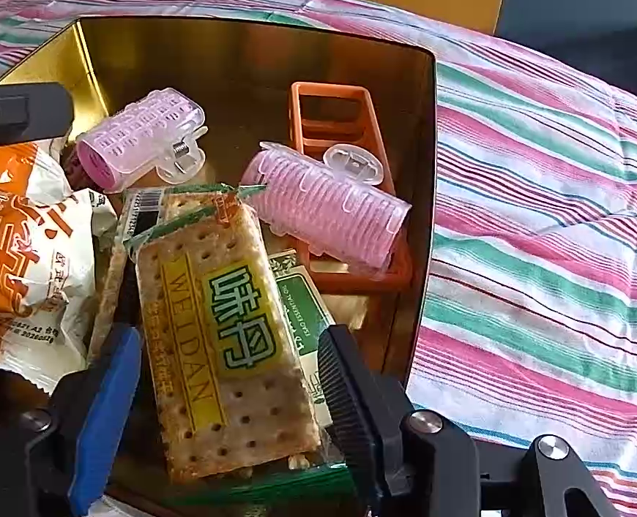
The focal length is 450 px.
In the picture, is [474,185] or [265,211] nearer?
[265,211]

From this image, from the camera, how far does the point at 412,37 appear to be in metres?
0.352

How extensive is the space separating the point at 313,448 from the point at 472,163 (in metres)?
0.217

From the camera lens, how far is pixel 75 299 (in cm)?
15.3

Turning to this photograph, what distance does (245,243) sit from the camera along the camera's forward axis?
14.0cm

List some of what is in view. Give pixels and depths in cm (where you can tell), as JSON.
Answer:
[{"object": "orange plastic rack", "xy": [339, 127], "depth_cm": 24.8}, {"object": "gold tin", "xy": [419, 156]}, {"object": "orange snack bag", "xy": [9, 259], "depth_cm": 12.5}, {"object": "striped bedspread", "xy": [595, 259], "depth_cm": 23.6}, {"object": "cracker pack", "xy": [222, 332], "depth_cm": 13.0}]

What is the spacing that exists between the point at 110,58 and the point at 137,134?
15.2 cm

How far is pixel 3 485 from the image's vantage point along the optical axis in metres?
0.051

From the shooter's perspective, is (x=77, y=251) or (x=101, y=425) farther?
(x=77, y=251)

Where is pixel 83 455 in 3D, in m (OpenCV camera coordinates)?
(-0.039, 0.036, 0.066)

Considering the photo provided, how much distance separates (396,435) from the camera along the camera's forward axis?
0.078 m

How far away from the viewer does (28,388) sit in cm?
16.0

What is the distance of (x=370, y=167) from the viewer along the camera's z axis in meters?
0.195

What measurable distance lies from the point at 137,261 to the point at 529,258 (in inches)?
7.74

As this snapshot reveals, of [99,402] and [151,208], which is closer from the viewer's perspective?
[99,402]

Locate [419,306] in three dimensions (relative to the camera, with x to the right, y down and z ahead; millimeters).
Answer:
(33, 16, 145)

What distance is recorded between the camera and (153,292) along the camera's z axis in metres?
0.141

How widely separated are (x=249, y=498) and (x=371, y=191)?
11.1cm
